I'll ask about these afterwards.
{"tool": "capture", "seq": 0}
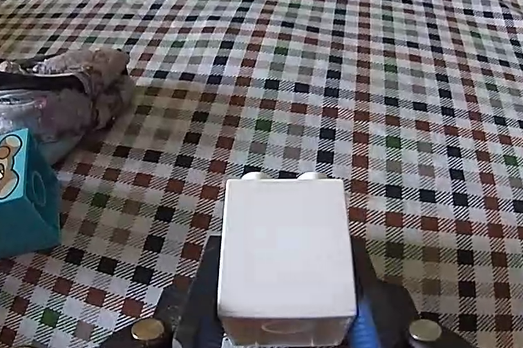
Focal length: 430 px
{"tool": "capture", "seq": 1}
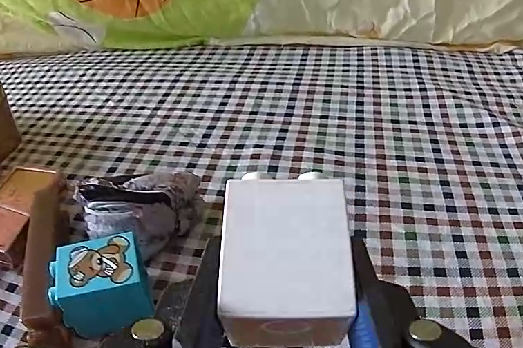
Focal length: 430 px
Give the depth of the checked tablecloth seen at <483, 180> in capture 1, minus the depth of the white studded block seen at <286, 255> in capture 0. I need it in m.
0.155 meters
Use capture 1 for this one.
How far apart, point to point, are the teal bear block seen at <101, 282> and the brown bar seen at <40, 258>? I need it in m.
about 0.045 meters
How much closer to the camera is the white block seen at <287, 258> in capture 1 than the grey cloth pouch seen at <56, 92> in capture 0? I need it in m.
0.049 meters
